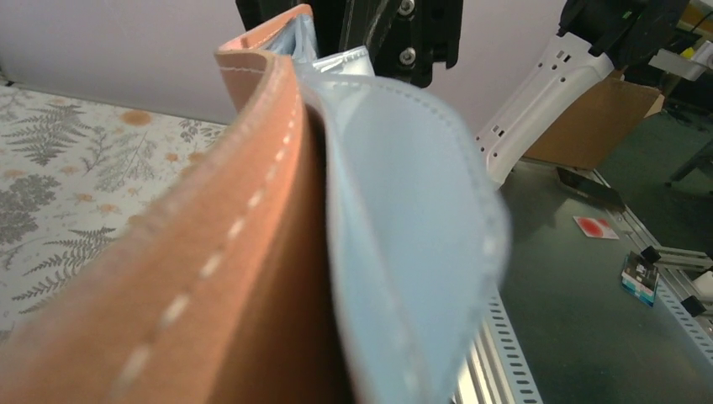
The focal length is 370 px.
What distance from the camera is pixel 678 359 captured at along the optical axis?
1.811 feet

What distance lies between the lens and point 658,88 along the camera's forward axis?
2.641ft

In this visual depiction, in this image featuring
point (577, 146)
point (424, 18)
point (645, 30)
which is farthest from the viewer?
point (577, 146)

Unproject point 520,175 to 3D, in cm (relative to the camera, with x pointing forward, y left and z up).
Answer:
(82.0, -36.6, 5.8)

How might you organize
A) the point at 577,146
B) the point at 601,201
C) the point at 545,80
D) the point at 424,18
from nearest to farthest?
1. the point at 424,18
2. the point at 545,80
3. the point at 601,201
4. the point at 577,146

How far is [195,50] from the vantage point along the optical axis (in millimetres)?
655

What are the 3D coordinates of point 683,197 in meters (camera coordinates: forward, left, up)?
(2.197, -1.985, 0.022)

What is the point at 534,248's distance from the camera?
2.128ft

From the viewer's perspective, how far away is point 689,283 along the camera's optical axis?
0.69m

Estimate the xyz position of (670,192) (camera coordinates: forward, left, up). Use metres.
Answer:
(2.199, -1.910, 0.053)

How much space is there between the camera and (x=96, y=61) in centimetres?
64.8

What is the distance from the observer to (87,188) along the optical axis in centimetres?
49.3

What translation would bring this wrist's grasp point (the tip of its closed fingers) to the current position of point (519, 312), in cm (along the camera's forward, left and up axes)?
(44.0, -23.7, -13.0)

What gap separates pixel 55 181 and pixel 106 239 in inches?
5.12

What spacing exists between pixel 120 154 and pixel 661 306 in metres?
0.93

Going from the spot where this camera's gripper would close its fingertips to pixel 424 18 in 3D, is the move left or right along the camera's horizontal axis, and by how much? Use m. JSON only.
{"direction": "right", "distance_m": 0.027}

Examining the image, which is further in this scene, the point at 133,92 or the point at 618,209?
the point at 618,209

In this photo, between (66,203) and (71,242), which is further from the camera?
(66,203)

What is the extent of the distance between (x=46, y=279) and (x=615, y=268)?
2.853ft

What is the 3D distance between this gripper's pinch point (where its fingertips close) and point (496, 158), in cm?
41.2

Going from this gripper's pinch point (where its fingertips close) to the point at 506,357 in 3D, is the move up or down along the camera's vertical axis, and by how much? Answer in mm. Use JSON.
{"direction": "down", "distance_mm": 171}

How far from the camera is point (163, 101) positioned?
0.71 metres

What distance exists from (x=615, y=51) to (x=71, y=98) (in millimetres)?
834

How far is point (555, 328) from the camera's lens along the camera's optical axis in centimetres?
53.1

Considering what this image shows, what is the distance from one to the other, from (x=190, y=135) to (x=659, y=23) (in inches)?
25.47

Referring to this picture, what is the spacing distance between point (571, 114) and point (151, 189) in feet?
2.78
